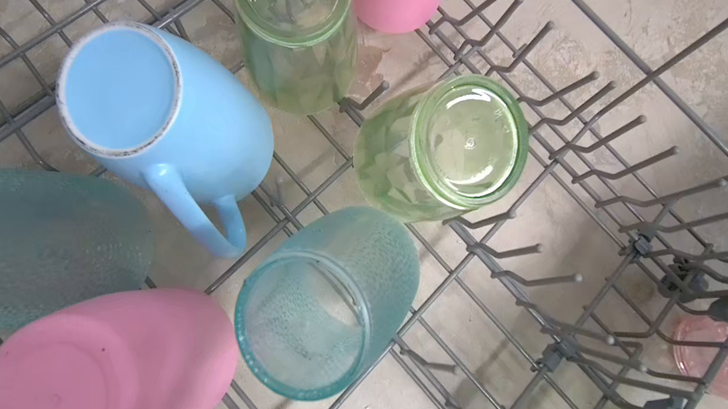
Q: Using clock directions with 12 straight ahead, is the light-blue handled mug nearer 9 o'clock or 3 o'clock for someone behind the camera facing the same way?
A: 9 o'clock
Q: If the light-blue handled mug were pushed sideways toward the image's middle, would it go left or right?
A: right
